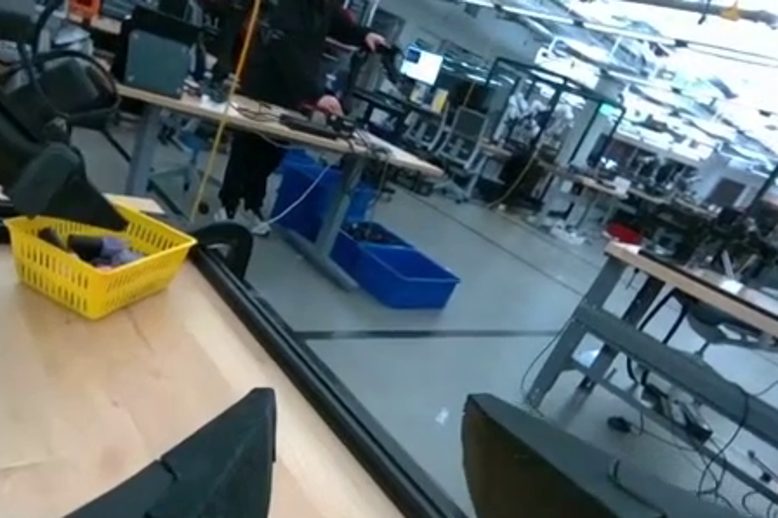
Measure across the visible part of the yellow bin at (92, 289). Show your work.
Actual size ~ 16.0 cm
Edges: (18, 274), (190, 248)
Size in the image = sqrt((190 - 18)**2 + (274 - 248)**2) = 174 px
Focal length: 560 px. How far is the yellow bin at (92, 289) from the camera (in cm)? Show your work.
Depth = focal length * actual size / size in the image = 560 * 16.0 / 174 = 51.5 cm
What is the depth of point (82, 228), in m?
0.57
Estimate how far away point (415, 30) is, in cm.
498.6
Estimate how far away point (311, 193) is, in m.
3.52
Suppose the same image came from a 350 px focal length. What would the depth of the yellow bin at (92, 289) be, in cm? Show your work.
Depth = focal length * actual size / size in the image = 350 * 16.0 / 174 = 32.2 cm
